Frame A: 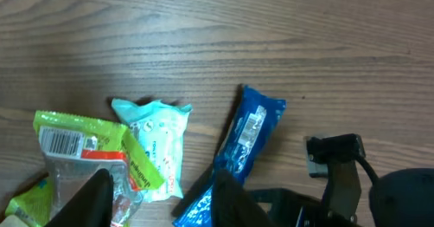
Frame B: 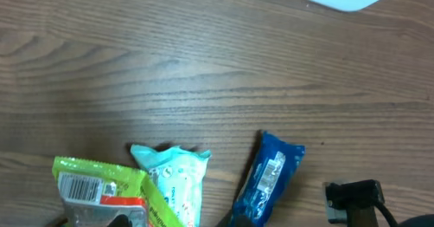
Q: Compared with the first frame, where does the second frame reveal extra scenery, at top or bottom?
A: top
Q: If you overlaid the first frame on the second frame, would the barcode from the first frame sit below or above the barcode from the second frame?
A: above
